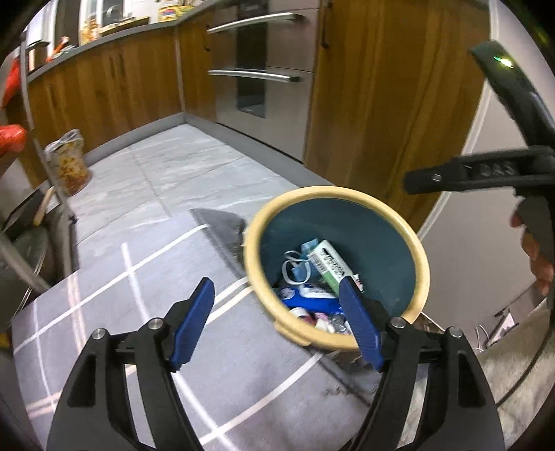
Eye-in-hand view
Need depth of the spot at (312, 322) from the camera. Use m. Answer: 0.330 meters
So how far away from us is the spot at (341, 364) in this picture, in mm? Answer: 195 millimeters
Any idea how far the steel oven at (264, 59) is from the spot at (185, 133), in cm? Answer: 81.1 centimeters
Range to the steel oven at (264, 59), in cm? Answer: 55.6 centimeters
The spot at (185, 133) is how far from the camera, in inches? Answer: 46.0 inches
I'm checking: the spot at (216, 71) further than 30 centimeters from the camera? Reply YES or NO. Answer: YES
